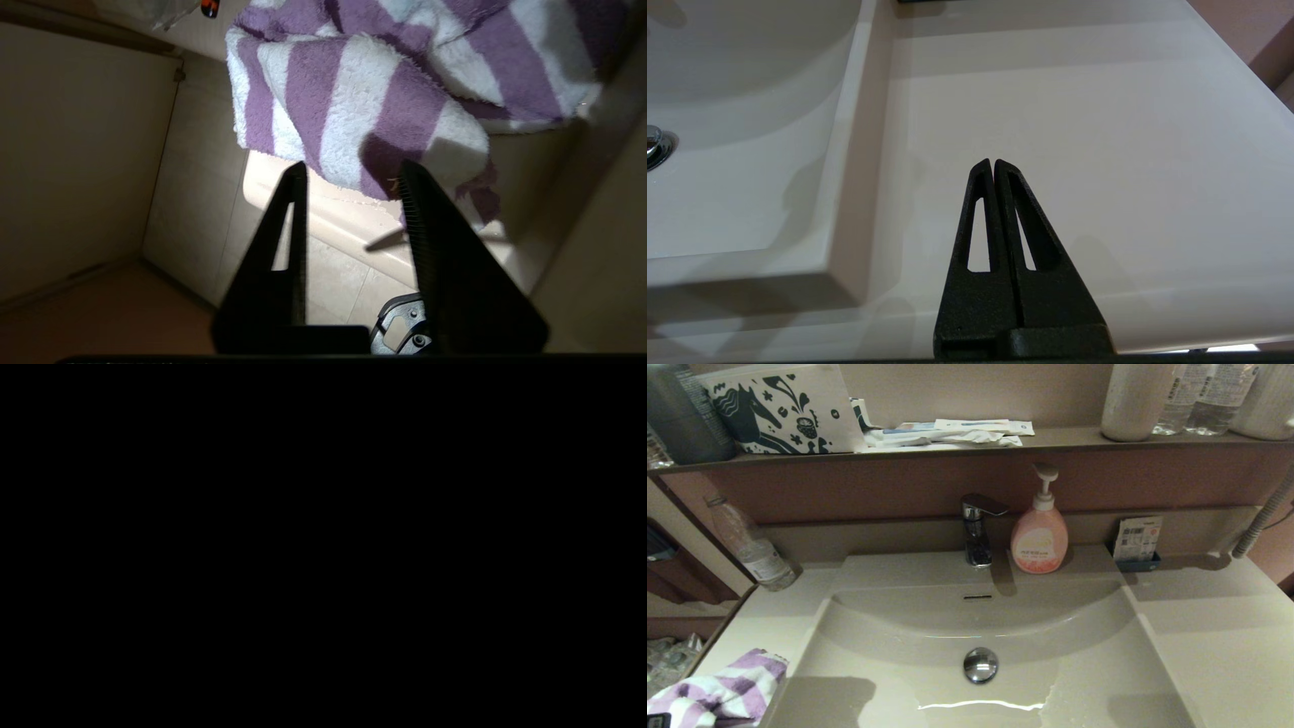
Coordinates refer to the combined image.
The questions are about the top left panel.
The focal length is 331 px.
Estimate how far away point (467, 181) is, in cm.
15.2
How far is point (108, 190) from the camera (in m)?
1.453
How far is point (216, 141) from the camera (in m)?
1.526
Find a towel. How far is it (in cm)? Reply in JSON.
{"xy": [384, 91], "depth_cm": 15.6}
